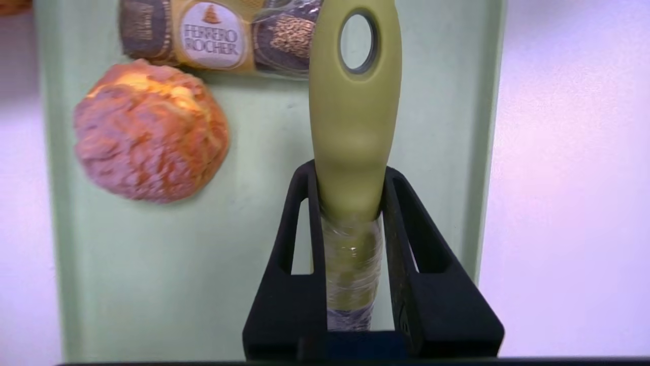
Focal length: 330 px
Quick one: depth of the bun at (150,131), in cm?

From the viewpoint of this photo, the bun at (150,131) is 15.1cm away.

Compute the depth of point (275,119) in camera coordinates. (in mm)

The camera sees point (275,119) at a depth of 197mm.

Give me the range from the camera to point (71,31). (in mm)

Looking through the camera, point (71,31) is about 202mm away.

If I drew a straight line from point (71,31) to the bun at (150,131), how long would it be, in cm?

The segment joining point (71,31) and the bun at (150,131) has a length of 11.6cm.

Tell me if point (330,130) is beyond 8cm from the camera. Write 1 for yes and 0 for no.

1

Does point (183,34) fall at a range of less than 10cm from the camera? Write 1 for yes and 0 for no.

0

